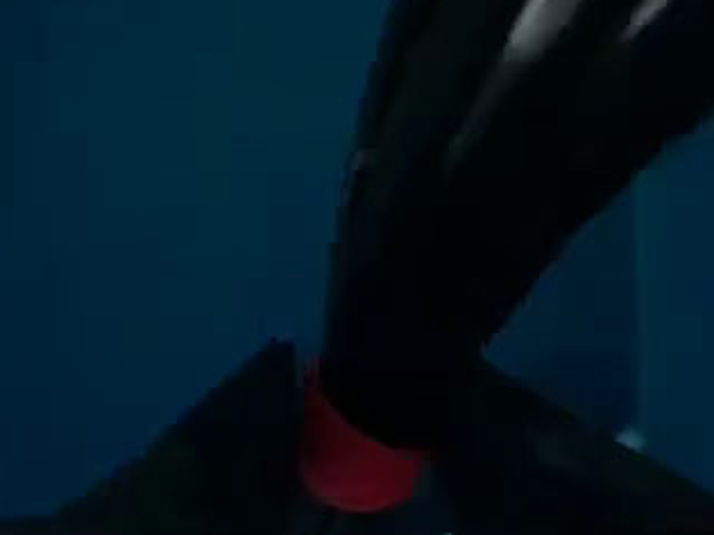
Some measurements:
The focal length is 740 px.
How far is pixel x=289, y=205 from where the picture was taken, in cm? 16.2 cm, roughly.
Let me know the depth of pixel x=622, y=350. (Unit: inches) The camera is 6.4 in from pixel x=622, y=350.
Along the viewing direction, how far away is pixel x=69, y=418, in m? Roughly 0.168 m from the viewpoint.
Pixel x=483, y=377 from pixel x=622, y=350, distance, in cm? That's roughly 8.0 cm.
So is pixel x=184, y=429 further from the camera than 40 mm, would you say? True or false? True.
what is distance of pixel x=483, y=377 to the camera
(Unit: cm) About 9.3 cm from the camera.
